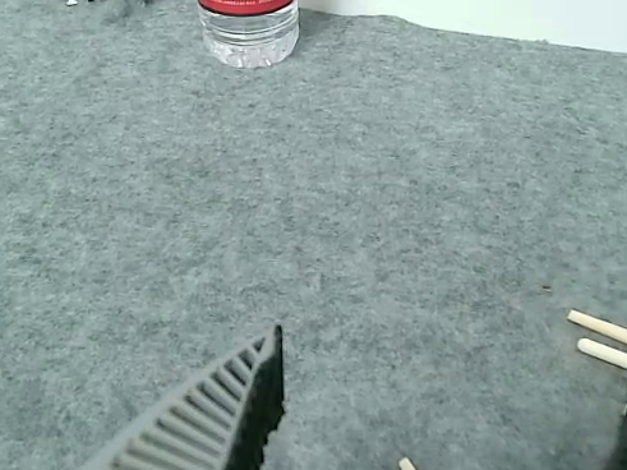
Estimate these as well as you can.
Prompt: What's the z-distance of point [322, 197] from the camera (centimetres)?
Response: 28.4 cm

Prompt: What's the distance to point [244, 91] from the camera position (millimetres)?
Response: 349 mm

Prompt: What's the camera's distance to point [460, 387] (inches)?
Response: 8.4 in

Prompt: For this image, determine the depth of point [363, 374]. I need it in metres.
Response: 0.216 m

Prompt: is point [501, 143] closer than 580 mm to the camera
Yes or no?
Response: yes

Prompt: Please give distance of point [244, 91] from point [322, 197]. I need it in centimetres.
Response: 10.5 cm

